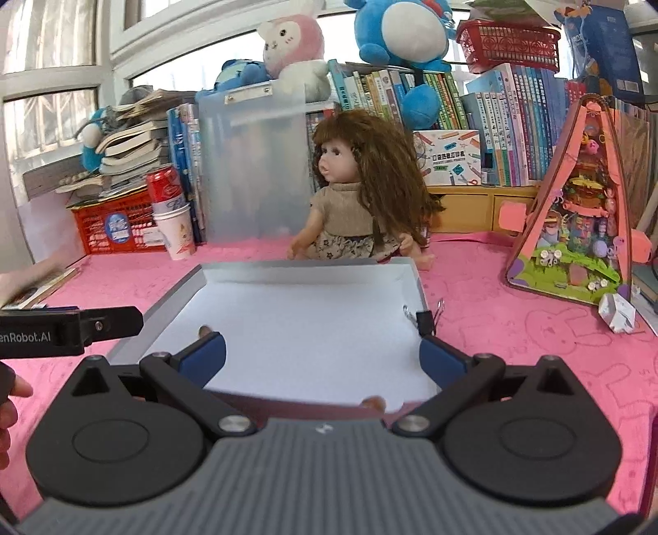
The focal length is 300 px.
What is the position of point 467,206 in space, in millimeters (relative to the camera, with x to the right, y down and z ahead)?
(247, -96, 485)

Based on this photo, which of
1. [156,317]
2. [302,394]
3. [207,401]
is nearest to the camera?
[207,401]

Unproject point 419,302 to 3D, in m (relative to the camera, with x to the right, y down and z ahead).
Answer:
(0.098, 0.042, 0.306)

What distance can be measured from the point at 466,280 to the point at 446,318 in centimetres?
9.5

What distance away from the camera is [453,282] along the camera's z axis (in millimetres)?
380

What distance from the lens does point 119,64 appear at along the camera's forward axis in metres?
0.68

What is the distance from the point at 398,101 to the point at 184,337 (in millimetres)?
519

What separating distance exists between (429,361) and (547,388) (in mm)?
53

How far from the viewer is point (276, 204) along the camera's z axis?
0.56m

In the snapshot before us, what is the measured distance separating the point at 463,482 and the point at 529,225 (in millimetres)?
371

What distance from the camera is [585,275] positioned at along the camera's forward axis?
272 millimetres

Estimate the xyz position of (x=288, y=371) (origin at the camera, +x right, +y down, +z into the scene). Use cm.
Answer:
(-3.3, 9.9, 26.5)

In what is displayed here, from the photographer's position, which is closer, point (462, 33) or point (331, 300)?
point (331, 300)

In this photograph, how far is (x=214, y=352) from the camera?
0.11m

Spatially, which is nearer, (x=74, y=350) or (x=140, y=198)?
(x=74, y=350)

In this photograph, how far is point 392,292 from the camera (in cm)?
36.7

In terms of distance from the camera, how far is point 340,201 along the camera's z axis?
0.44 metres

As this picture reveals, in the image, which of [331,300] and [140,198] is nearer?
[331,300]

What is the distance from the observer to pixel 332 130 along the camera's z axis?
15.60 inches

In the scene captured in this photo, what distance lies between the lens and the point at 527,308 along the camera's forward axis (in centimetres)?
30.2

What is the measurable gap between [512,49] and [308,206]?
502 millimetres

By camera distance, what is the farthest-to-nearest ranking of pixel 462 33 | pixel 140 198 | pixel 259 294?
pixel 140 198
pixel 462 33
pixel 259 294

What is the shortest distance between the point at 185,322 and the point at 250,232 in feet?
0.87
